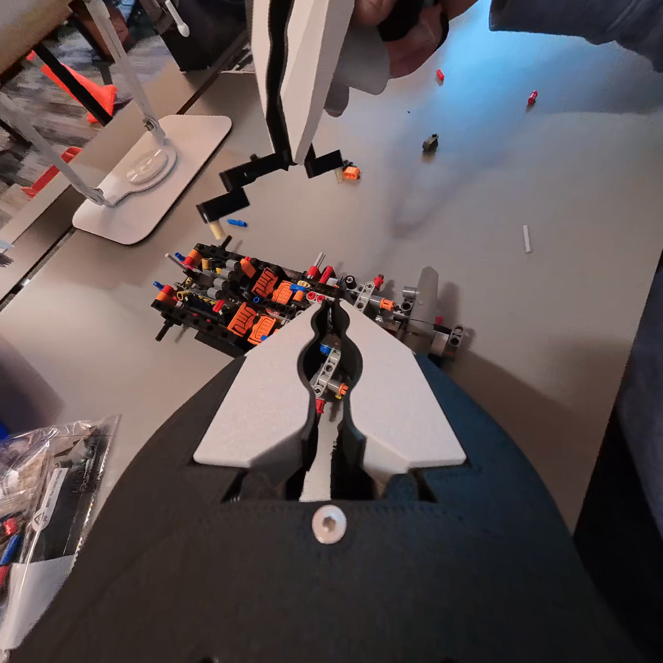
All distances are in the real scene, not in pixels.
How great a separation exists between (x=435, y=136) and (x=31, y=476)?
0.443 metres

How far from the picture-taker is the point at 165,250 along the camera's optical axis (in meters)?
0.313

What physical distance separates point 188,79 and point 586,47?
21.97 inches

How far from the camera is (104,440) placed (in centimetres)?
23.2

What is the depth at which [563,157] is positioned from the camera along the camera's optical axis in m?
0.225

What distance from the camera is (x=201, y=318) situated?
22.0 centimetres

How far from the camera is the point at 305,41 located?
11.5 centimetres

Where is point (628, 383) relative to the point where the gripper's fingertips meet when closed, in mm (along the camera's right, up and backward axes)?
(198, -50, -34)

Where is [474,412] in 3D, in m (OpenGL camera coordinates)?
(0.039, -0.022, -0.075)

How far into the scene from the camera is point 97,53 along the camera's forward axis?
10.692 ft

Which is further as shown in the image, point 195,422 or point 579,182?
point 579,182

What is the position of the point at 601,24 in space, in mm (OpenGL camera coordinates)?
(166, 188, -171)

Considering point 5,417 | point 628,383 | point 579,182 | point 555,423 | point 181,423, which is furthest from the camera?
point 5,417

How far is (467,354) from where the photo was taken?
7.32 inches

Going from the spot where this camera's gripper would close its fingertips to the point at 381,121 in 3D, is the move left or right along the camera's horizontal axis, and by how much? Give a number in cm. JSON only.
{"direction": "right", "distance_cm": 5.4}

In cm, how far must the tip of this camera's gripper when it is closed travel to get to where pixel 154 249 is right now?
27.5

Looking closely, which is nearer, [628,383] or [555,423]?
[555,423]

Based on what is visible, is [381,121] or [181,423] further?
[381,121]

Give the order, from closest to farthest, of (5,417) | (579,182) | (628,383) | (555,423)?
(555,423)
(628,383)
(579,182)
(5,417)

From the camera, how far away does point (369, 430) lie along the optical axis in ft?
0.229

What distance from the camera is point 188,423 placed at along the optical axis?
0.236ft

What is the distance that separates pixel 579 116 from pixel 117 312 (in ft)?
1.540

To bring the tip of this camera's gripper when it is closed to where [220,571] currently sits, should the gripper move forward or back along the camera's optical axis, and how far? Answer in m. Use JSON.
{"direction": "back", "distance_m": 0.108}

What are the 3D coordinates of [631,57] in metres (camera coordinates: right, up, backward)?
(0.265, 0.242, -0.246)

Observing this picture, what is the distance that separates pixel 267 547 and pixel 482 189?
28.0 cm

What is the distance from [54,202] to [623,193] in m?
0.687

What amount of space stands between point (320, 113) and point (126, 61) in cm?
38.0
